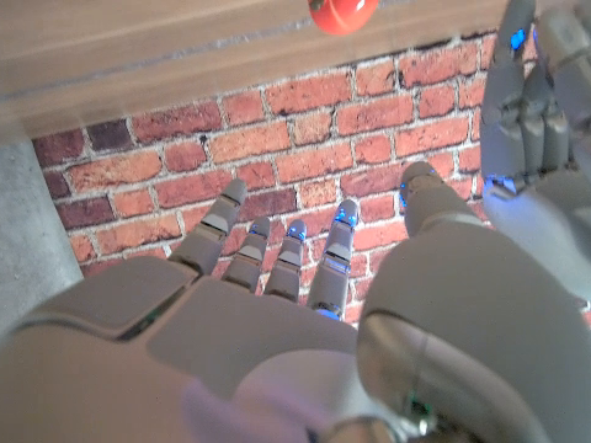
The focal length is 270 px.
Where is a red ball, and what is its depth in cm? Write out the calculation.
Position in the image: (341, 16)
Opposite edges: (313, 17), (369, 17)
Size in the image = 369 - 313 = 56 px
Physical size: about 4.4 cm
Depth = focal length * physical size / size in the image = 270 * 4.4 / 56 = 21.2 cm
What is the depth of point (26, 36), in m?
0.230
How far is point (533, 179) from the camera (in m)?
0.174
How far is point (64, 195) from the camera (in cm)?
61.2
